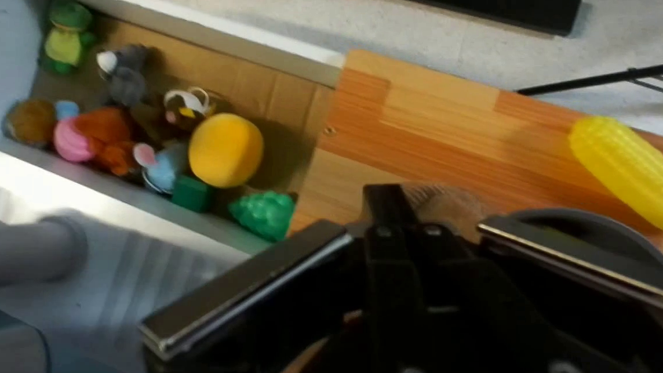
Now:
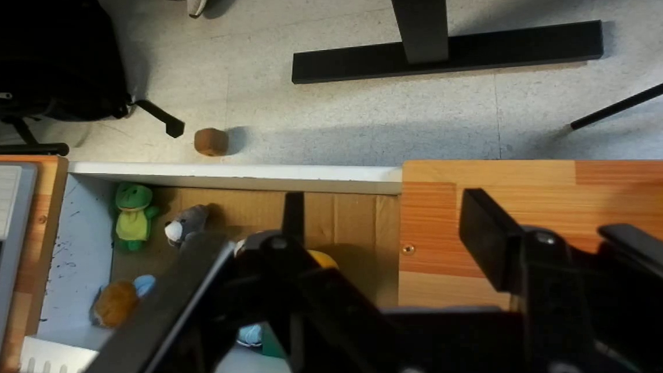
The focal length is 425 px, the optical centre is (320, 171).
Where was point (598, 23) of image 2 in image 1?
[578, 1]
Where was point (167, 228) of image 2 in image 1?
[100, 56]
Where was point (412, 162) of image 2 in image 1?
[358, 51]
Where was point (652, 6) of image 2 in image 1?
[629, 1]
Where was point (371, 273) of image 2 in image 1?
[292, 155]
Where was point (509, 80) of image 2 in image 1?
[480, 31]
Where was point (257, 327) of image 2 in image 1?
[172, 175]
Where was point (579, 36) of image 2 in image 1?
[557, 9]
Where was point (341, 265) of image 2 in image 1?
[267, 141]
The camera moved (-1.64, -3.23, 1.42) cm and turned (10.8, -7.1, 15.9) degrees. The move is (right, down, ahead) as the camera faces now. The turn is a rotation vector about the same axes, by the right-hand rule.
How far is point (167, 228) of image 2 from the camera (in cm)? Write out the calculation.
Match in image 1: (100, 56)
Lens distortion: small
Corrected for the turn = (100, 56) rotated by (-10.8, 7.1, -15.9) degrees = (156, 194)
Disparity in y = 194 − 228 = -34 px
Pixels from centre = 194 − 171 = 23 px
Depth = (focal length × move down − pixels from centre × move ahead) ÷ disparity = (425 × (-3.23) − 23 × 1.42) ÷ (-34) = (-1372.75 − 32.66) ÷ (-34) = -1405.41 ÷ (-34) = 41.3 cm
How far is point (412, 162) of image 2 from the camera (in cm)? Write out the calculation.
Match in image 1: (358, 51)
Lens distortion: small
Corrected for the turn = (358, 51) rotated by (-10.8, 7.1, -15.9) degrees = (386, 119)
Disparity in y = 119 − 162 = -43 px
Pixels from centre = 119 − 171 = -52 px
Depth = (focal length × move down − pixels from centre × move ahead) ÷ disparity = (425 × (-3.23) − (-52) × 1.42) ÷ (-43) = (-1372.75 − (-73.84)) ÷ (-43) = -1298.91 ÷ (-43) = 30.2 cm
